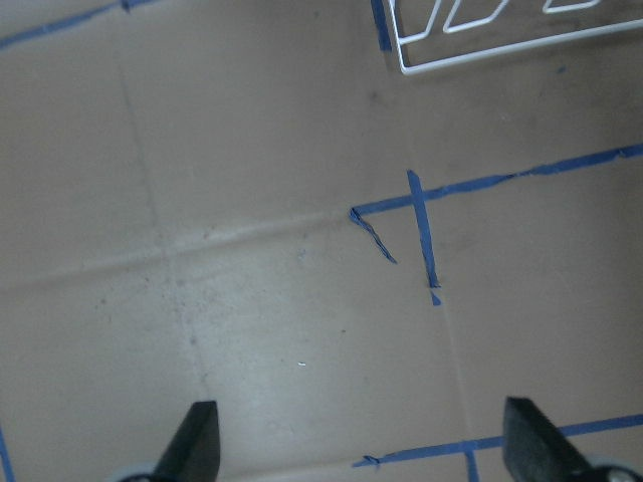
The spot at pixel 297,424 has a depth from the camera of 465 mm.
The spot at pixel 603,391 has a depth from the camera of 429 mm.
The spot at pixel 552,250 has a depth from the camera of 425 mm.
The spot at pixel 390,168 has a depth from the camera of 435 mm.
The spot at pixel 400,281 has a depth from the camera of 443 mm.
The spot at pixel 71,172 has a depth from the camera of 469 mm.
